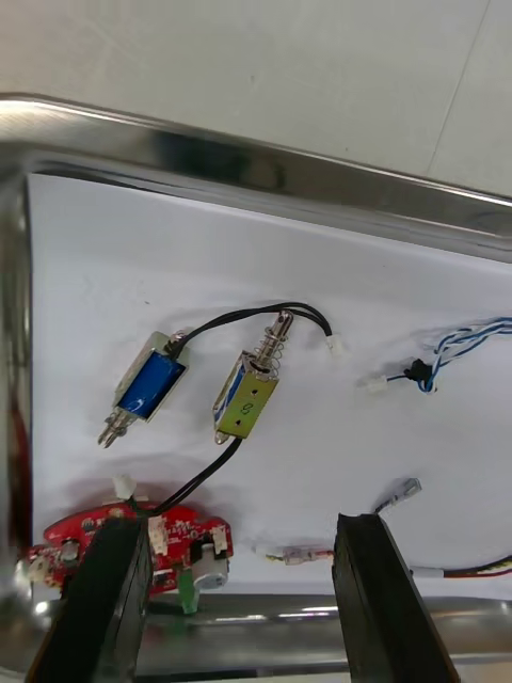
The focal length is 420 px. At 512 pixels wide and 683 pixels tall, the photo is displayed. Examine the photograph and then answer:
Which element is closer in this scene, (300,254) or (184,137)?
(184,137)

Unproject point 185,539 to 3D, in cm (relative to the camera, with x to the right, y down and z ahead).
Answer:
(-2.8, 9.7, 19.4)

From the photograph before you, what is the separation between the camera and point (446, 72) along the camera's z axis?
13.5cm

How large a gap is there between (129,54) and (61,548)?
0.190m

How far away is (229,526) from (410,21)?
208 mm

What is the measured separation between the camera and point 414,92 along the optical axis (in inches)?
5.36

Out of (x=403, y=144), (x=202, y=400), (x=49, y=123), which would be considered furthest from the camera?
(x=202, y=400)

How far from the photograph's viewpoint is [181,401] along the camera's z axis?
17.2 centimetres

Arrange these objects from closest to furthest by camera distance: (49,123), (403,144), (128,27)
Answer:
(49,123)
(128,27)
(403,144)

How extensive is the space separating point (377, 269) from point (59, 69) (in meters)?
0.123

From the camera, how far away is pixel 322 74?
13.0cm

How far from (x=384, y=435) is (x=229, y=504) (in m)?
0.081

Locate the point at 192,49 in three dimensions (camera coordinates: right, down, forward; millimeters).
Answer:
(-16, -83, 122)

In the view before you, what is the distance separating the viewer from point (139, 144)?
102 mm

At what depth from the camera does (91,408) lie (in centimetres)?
16.7

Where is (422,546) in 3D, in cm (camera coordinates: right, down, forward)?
(10.4, 12.7, 24.3)

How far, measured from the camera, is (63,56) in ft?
0.387

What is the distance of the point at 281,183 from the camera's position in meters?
0.112

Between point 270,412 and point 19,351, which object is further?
point 270,412

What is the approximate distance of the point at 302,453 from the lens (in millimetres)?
195

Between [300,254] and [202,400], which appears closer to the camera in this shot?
[300,254]

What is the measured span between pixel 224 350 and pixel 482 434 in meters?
0.142

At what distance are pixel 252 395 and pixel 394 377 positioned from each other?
0.067 metres
